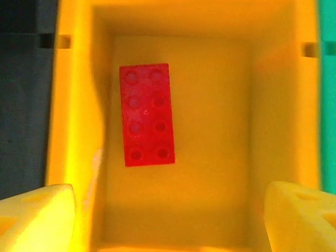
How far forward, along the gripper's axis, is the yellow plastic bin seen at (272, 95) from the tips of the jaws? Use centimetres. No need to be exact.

8

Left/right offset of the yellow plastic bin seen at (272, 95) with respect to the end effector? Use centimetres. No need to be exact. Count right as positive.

6

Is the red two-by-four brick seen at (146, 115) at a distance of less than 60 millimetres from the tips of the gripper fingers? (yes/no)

no

